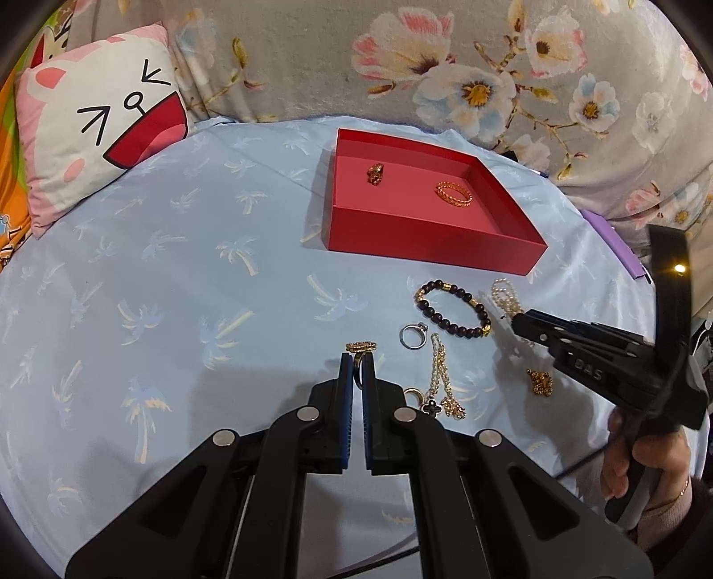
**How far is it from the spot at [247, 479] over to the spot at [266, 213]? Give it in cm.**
The distance is about 26.7 cm.

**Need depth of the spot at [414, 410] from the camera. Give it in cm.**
7.8 cm, roughly.

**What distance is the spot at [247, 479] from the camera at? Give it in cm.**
Maybe 6.2 cm.

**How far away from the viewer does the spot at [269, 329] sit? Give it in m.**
About 0.188 m.

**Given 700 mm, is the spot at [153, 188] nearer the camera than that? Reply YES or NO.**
YES.

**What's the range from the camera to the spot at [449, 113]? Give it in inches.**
The depth is 18.6 in.

